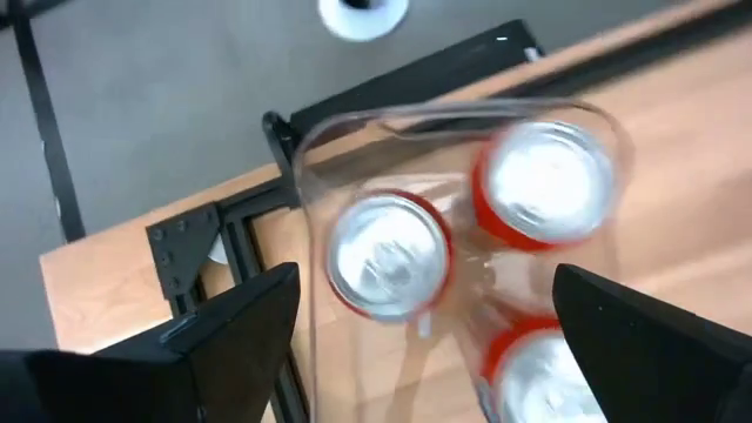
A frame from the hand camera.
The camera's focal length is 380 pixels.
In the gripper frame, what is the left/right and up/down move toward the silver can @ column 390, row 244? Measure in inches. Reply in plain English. You'd move 0.2 in to the left and 1.0 in down.
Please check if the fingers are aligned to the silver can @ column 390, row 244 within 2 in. yes
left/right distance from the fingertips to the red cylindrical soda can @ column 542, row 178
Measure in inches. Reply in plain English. I'd say 2.5 in to the right.
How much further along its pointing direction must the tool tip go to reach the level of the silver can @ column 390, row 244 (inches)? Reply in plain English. Roughly 3.3 in.
